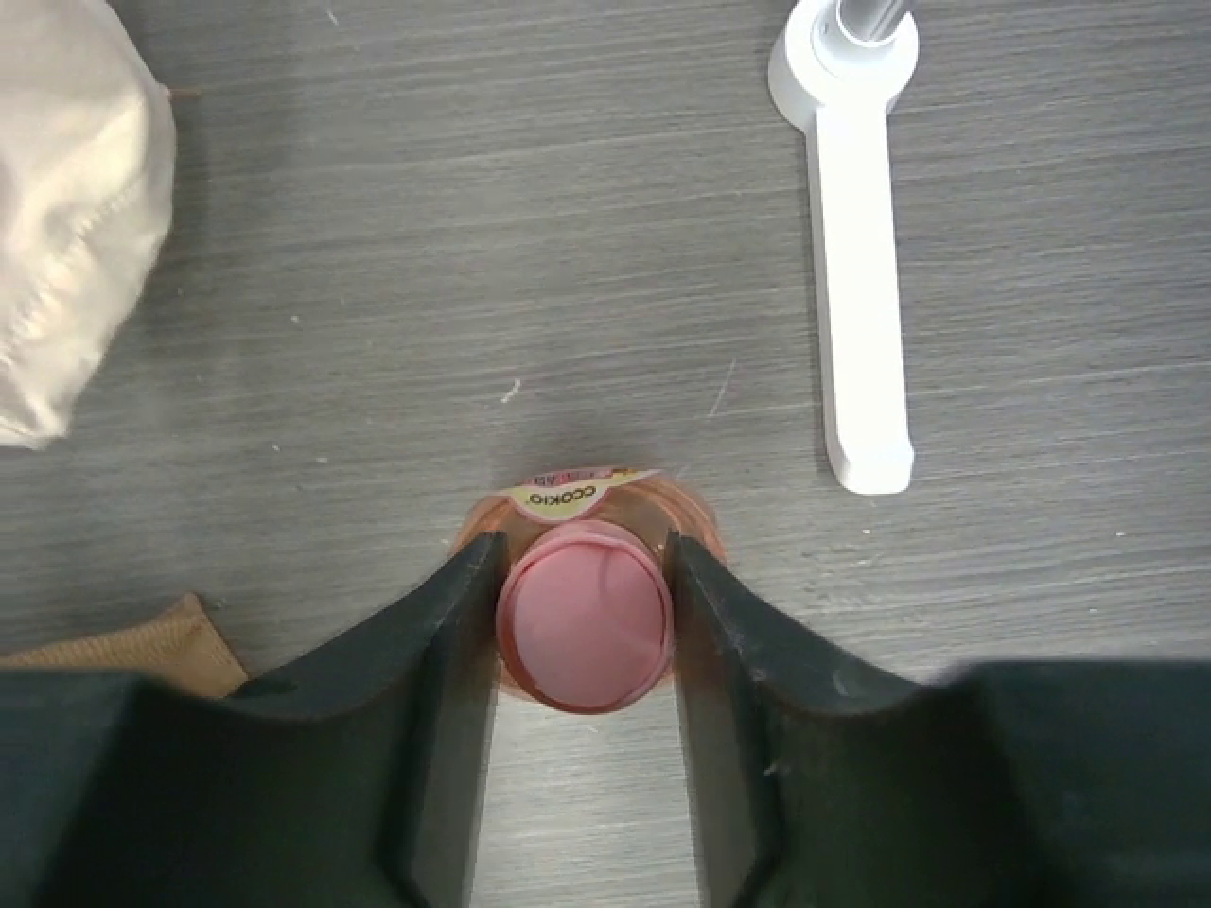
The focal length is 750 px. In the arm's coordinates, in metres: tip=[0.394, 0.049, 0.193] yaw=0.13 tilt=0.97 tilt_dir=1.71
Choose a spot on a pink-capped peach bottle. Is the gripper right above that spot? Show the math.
Pink-capped peach bottle: at (587, 600)
Going straight down, the gripper lands at: (584, 551)
Gap right in the picture ≈ 0.001 m
Gap up in the picture ≈ -0.008 m
Picture right, in the arm's axes = (cos(yaw), sin(yaw)) = (cos(0.13), sin(0.13)) = (0.992, 0.130)
Picture up, in the arm's axes = (-sin(yaw), cos(yaw)) = (-0.130, 0.992)
Move = gap right * picture right + gap up * picture up = 0.001 * (0.992, 0.130) + (-0.008) * (-0.130, 0.992) = (0.002, -0.008) m
Goal = tip + move = (0.394, 0.049) + (0.002, -0.008) = (0.396, 0.041) m
Length of the move = sqrt(0.002^2 + (-0.008)^2) = 0.008 m
Lined up (within 0.02 m)? 0.008 < 0.02, so yes
